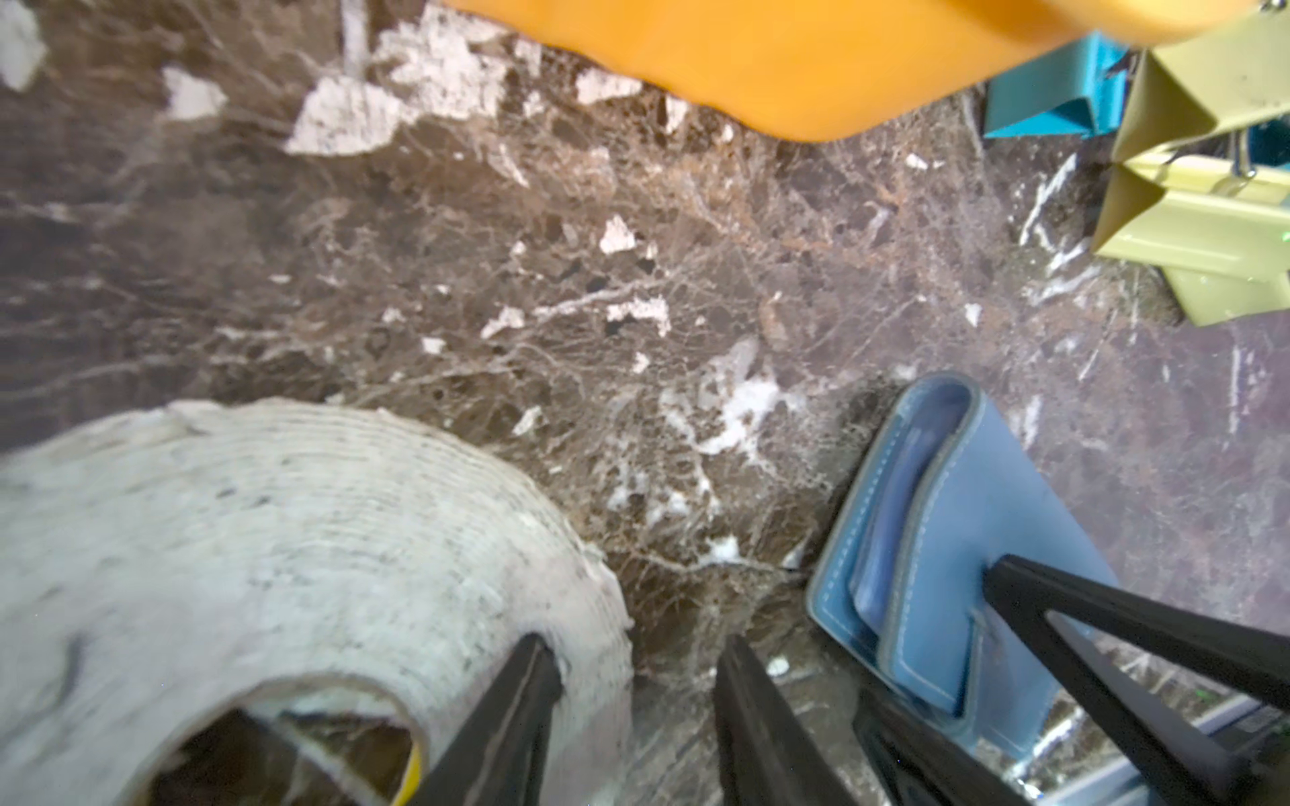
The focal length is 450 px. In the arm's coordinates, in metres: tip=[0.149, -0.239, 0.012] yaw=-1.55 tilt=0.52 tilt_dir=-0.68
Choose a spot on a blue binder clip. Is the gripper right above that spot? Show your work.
Blue binder clip: at (1063, 93)
Going straight down, the gripper lands at: (625, 640)
Gap right in the image ≈ 0.131 m
Gap up in the image ≈ 0.129 m
Image right, in the arm's axes = (cos(yaw), sin(yaw)) = (cos(-1.55), sin(-1.55)) = (0.021, -1.000)
Image up, in the arm's axes = (-sin(yaw), cos(yaw)) = (1.000, 0.021)
Move = gap right × image right + gap up × image up = 0.131 × (0.021, -1.000) + 0.129 × (1.000, 0.021) = (0.132, -0.128) m
Target = tip + move = (0.149, -0.239) + (0.132, -0.128) = (0.281, -0.367) m
Distance to move = √(0.132² + (-0.128)²) = 0.184 m
Lined up (within 0.02 m)? 0.184 ≥ 0.02, so no
